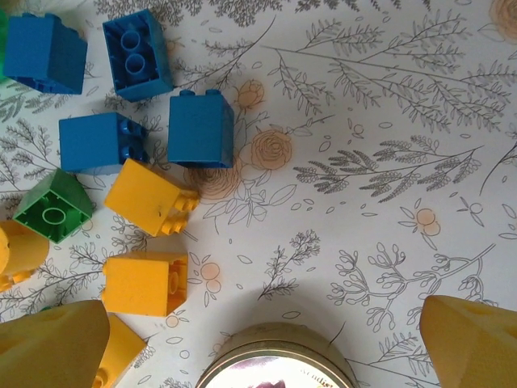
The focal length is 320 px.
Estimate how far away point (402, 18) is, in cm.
19.8
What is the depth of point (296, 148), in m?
0.203
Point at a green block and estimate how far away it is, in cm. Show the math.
Position in the image: (52, 212)
Edges: (33, 187), (73, 231)
Apparent size = √((73 - 33)² + (231 - 187)²) = 59 px
True size ≈ 3.8 cm
Depth = focal length · true size / apparent size = 320 · 3.8 / 59 = 20.6 cm
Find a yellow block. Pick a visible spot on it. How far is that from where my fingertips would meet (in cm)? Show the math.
Where the fingertips would meet: pixel (264, 313), depth ≈ 9.3 cm
Yellow block: pixel (145, 283), depth ≈ 17.9 cm
Forward = object depth - fingertip depth = 17.9 - 9.3 = 8.6 cm
Right of the fingertips ≈ -6.7 cm
Down from the fingertips ≈ 1.6 cm
Distance = √(forward² + right² + down²) = √(8.6² + (-6.7)² + 1.6²) = 11.0 cm
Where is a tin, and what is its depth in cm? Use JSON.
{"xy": [279, 360], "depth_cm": 15.8}
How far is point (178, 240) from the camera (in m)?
0.210
